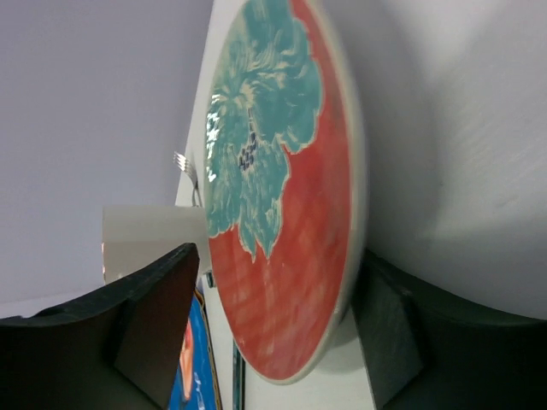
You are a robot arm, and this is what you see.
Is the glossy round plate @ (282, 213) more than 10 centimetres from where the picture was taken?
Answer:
yes
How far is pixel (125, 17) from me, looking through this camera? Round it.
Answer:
about 39 centimetres
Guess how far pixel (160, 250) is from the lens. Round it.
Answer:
about 30 centimetres
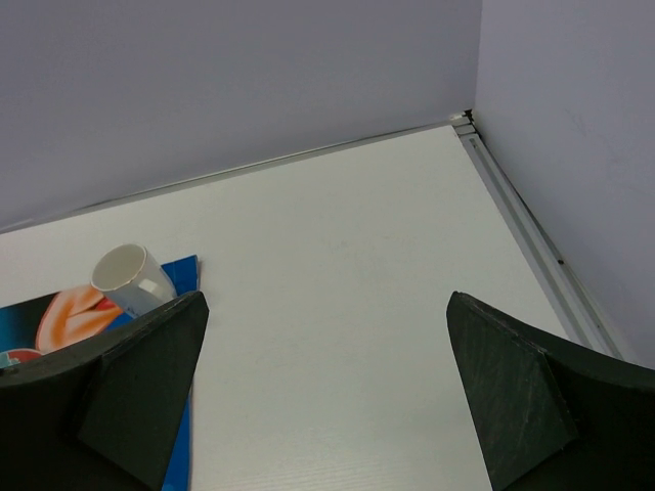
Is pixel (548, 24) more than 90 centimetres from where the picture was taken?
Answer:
no
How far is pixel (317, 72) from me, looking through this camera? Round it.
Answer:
about 70 centimetres
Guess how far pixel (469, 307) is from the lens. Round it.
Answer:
about 13 centimetres
